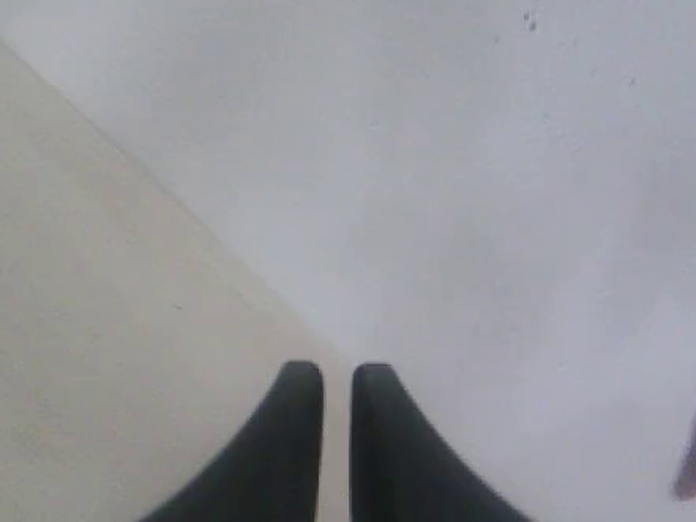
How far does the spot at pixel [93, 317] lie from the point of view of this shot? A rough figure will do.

49 cm

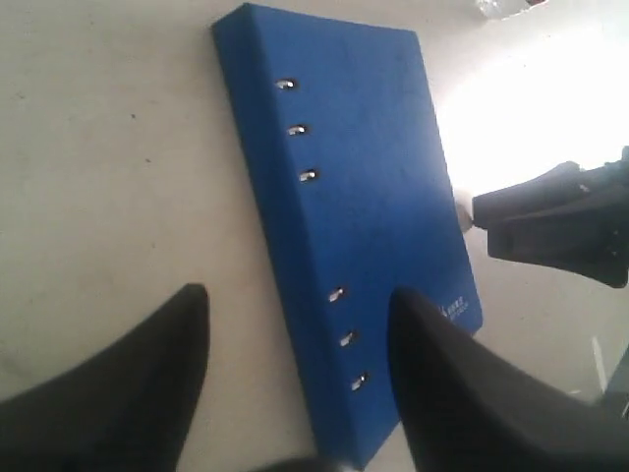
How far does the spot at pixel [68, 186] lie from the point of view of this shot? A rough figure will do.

15 cm

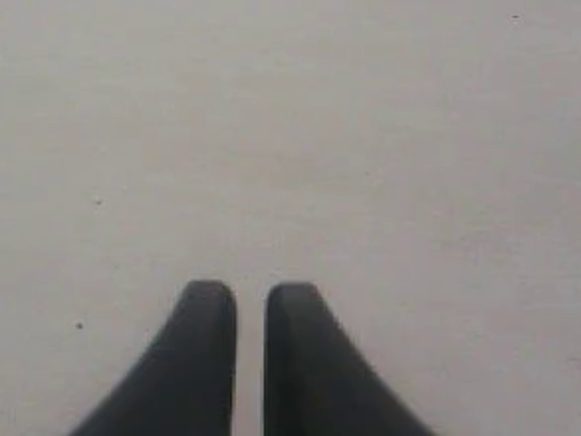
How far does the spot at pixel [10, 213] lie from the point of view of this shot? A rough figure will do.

41 cm

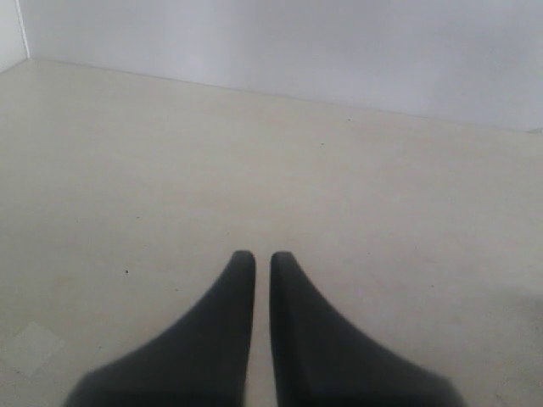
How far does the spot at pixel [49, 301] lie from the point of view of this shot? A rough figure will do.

32 cm

